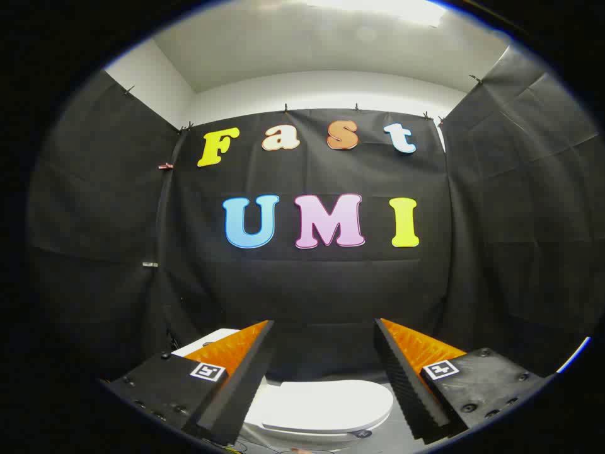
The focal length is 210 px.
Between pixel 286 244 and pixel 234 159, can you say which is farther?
pixel 234 159

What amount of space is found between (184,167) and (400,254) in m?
1.592

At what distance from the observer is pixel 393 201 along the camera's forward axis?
1.162 metres

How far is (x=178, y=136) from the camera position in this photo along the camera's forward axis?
1.391 metres

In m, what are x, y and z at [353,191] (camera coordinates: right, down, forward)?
(0.300, -0.248, 1.196)

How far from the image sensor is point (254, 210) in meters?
1.169

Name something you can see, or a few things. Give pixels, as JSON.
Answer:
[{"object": "white tank", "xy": [205, 340]}, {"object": "small square marker", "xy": [208, 371]}, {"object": "white toilet lid", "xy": [328, 407]}, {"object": "white ceiling", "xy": [309, 44]}, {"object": "bright light", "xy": [385, 9]}]

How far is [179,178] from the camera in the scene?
1.258 meters

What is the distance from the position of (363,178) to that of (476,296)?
1072mm

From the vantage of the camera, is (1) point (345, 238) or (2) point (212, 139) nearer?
(1) point (345, 238)

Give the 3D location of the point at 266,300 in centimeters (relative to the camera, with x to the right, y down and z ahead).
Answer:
(-19.8, 44.2, 102.4)

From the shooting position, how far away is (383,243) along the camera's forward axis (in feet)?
3.554

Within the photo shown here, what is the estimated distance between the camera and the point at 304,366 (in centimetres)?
92.6

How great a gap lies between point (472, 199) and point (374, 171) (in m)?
0.677

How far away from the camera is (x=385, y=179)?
1.215 metres

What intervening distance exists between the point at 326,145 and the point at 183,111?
1.772m

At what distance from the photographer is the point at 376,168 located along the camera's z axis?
124.8cm
